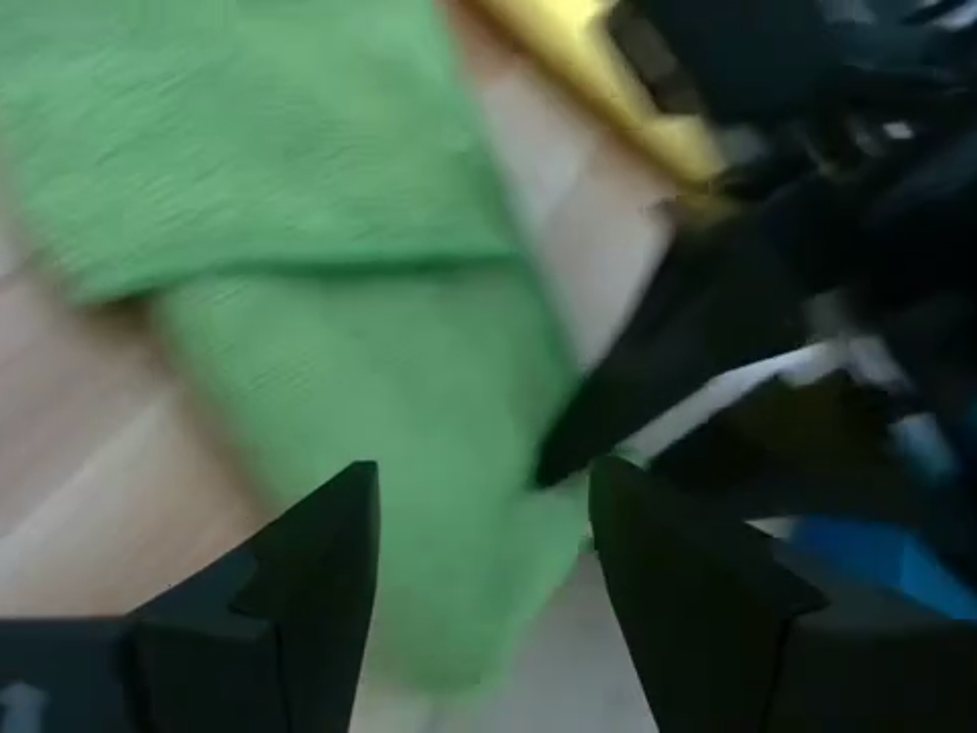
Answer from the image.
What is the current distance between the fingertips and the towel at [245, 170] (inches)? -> Roughly 3.5 inches.
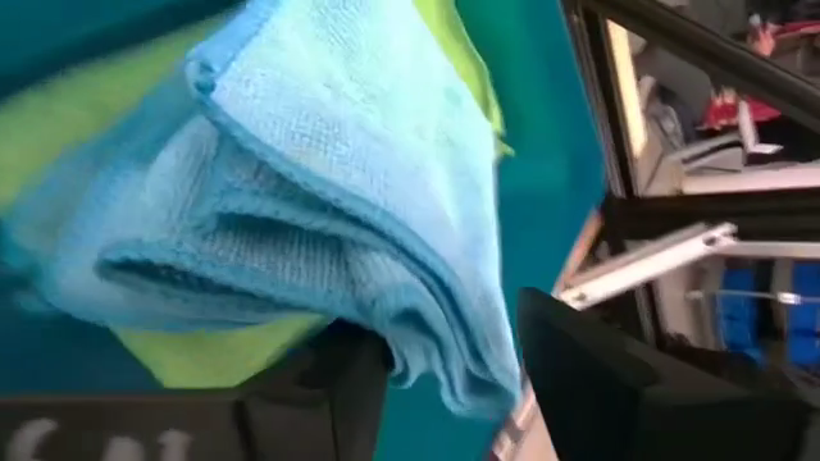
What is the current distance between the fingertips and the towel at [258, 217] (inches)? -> Roughly 2.1 inches.
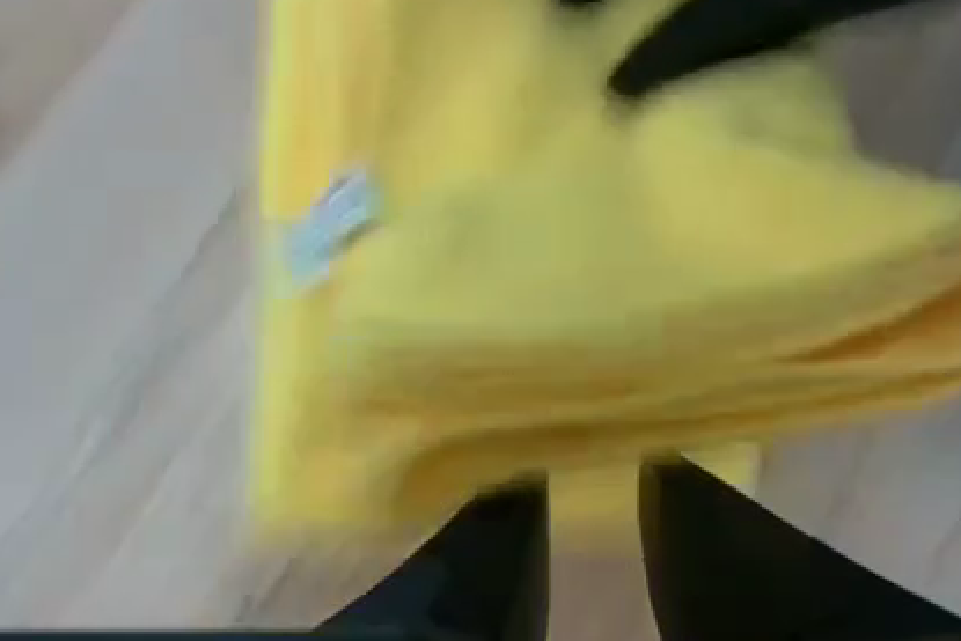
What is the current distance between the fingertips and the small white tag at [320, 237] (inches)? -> Roughly 2.5 inches.
